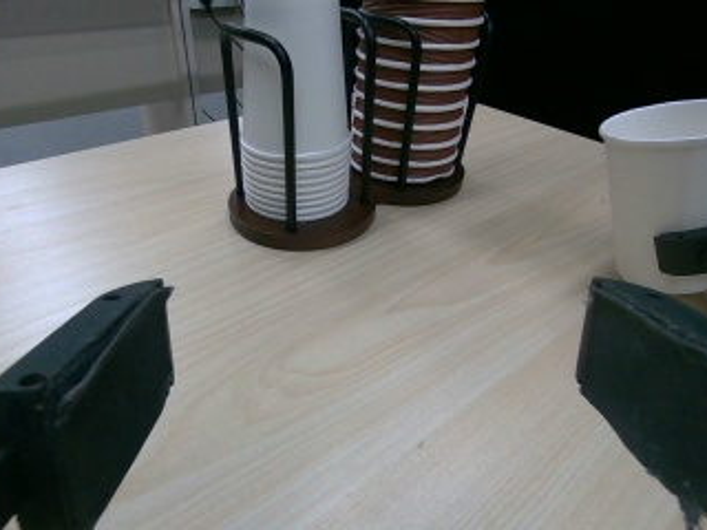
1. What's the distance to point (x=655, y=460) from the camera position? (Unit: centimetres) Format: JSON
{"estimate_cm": 7.7}
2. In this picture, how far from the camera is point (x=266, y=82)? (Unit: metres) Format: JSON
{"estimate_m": 0.274}
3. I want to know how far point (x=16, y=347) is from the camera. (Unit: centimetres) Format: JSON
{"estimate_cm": 23.1}
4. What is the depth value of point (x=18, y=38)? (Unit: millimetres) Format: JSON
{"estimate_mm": 1231}
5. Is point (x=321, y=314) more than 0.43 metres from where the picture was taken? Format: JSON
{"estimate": false}
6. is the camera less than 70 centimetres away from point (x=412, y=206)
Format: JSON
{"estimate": true}
